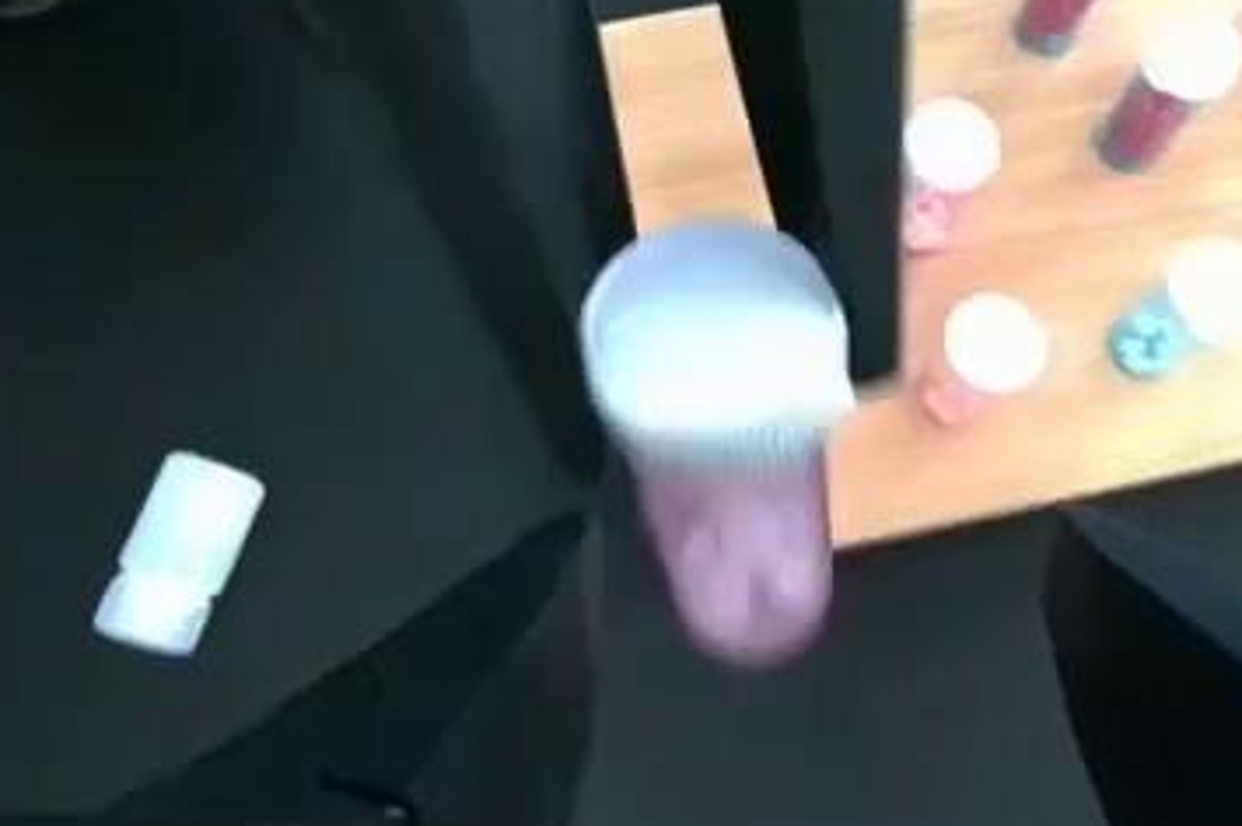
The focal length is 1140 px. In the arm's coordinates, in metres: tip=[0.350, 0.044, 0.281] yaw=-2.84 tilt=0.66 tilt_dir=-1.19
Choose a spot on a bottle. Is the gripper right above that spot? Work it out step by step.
Bottle: pixel (746, 558)
Going straight down, the gripper lands at: (848, 589)
Gap right in the image ≈ -0.011 m
Gap up in the image ≈ 0.002 m
Image right, in the arm's axes = (cos(yaw), sin(yaw)) = (cos(-2.84), sin(-2.84)) = (-0.955, -0.297)
Image up, in the arm's axes = (-sin(yaw), cos(yaw)) = (0.297, -0.955)
Move = gap right × image right + gap up × image up = -0.011 × (-0.955, -0.297) + 0.002 × (0.297, -0.955) = (0.011, 0.001) m
Target = tip + move = (0.350, 0.044) + (0.011, 0.001) = (0.361, 0.045) m
Length of the move = √(0.011² + 0.001²) = 0.011 m
Lined up (within 0.02 m)? 0.011 < 0.02, so yes
